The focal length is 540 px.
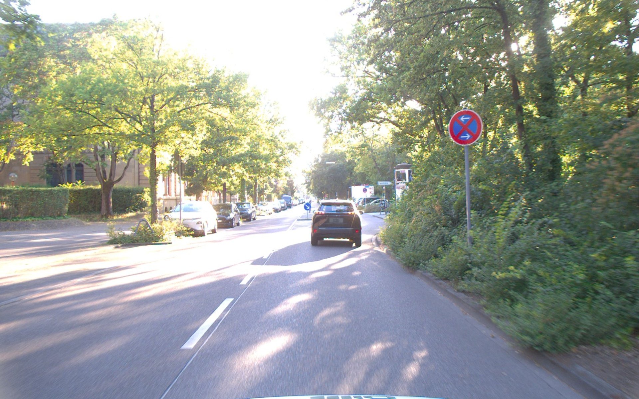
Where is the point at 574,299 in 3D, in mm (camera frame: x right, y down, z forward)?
(2662, 1045, 5732)

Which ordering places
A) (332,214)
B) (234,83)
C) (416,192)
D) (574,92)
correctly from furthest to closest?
(234,83), (332,214), (416,192), (574,92)

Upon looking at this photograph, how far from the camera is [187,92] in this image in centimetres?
2158

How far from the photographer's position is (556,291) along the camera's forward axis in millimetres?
5756

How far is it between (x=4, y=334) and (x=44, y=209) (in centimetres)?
2769

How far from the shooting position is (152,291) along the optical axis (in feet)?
30.1

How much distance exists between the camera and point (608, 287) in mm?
5803

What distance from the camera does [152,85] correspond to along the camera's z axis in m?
19.8

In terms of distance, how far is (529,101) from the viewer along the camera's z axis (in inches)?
444

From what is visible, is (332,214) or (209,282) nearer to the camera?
(209,282)

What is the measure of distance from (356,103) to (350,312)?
2377 centimetres

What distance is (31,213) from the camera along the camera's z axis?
31.4m

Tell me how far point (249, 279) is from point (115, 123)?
624 inches

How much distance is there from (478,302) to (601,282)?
5.25 feet

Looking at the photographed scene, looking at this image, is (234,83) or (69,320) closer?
(69,320)

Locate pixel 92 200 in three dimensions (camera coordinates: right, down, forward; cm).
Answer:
(-1824, 34, 4213)

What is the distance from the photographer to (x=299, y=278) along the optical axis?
10.6 m

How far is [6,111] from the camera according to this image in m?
58.0

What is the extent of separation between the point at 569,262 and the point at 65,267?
37.3ft

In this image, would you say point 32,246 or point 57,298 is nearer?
point 57,298

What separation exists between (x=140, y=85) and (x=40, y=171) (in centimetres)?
4482

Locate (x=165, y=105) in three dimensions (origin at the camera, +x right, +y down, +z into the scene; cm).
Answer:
(-651, -353, 2193)

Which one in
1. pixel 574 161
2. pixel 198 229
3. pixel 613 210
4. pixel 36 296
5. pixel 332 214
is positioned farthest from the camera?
pixel 198 229
